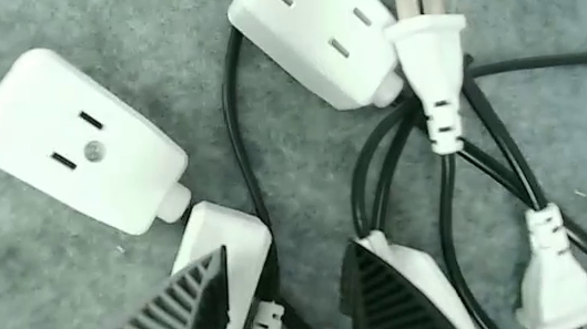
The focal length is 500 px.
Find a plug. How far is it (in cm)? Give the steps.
Pixel: (50, 127)
Edges: (55, 197), (123, 103)
Size in pixels = sqrt((123 - 55)^2 + (197 - 103)^2) = 116 px
Physical size ≈ 2.8 cm
Depth = focal length * physical size / size in pixels = 500 * 2.8 / 116 = 12.1 cm
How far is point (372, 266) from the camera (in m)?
0.112
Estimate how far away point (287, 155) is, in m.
0.154
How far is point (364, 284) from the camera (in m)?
0.106
